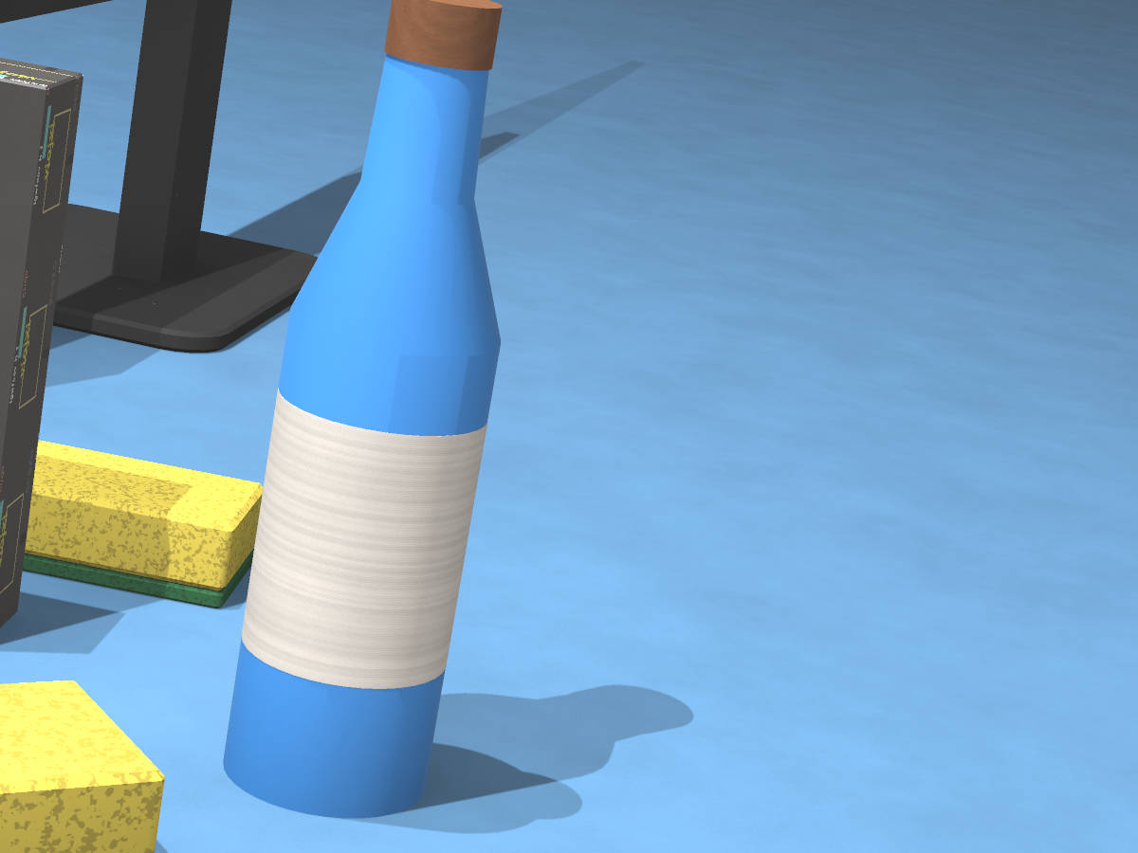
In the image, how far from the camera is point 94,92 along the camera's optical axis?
6.022 feet

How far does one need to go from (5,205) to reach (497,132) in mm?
1204

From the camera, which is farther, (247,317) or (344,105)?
(344,105)

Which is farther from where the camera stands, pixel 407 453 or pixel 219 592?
pixel 219 592

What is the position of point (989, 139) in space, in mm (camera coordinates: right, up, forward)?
(388, 265, 2418)

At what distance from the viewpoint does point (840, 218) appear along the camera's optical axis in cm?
186.5

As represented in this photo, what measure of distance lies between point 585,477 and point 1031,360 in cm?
47.0

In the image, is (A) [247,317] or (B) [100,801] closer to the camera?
(B) [100,801]

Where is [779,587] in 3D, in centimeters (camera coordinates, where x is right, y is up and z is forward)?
(8.2, -6.3, 102.1)

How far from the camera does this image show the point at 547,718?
84.7 centimetres

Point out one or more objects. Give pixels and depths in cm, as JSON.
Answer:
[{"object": "sponge", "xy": [140, 525], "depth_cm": 88.6}]

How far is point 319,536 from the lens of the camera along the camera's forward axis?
28.56 inches

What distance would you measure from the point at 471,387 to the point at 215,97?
62.1 cm

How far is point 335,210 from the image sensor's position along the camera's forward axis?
1.58 metres

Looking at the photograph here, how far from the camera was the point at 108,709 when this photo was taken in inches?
31.21

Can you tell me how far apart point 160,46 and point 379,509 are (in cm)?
58.9

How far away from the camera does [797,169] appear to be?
205.0 centimetres

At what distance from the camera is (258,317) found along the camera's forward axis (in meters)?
1.27
